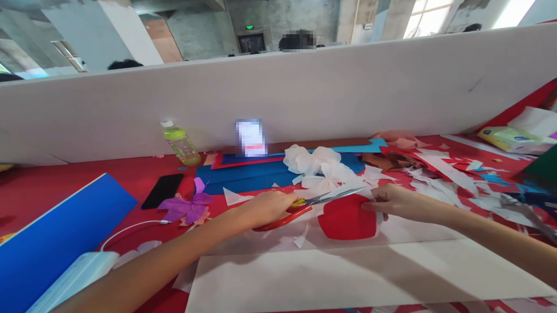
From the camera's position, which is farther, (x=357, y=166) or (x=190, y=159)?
(x=190, y=159)

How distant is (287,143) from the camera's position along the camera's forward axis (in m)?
0.562

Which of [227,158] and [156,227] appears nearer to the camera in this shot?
[156,227]

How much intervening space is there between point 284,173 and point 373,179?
0.237m

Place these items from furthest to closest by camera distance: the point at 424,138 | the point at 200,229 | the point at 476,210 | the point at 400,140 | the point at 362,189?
1. the point at 424,138
2. the point at 400,140
3. the point at 476,210
4. the point at 362,189
5. the point at 200,229

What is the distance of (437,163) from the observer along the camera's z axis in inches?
19.13

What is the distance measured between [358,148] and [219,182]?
18.08 inches

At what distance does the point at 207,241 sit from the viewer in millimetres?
227

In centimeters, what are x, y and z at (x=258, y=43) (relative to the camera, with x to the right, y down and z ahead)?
(-58.9, -453.2, 474.9)

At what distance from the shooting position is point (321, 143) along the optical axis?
0.563 metres

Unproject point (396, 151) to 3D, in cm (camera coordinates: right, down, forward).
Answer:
(36.8, -2.5, 54.9)

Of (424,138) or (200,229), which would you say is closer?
(200,229)

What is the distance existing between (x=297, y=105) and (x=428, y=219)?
1.496ft

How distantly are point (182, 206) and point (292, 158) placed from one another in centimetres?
33.7

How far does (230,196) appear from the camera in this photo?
1.496ft

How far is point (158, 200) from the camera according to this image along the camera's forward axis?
1.499 feet

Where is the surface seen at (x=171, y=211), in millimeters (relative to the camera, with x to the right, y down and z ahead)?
(-271, 182, 421)

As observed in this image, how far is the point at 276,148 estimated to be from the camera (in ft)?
1.831

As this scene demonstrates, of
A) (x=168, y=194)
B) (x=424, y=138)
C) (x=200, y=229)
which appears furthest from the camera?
(x=424, y=138)

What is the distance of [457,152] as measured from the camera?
56.3 cm

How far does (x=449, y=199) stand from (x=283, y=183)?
37.7 centimetres

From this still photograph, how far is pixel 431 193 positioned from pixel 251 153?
0.482m

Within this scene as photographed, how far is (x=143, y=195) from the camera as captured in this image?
48.7 cm
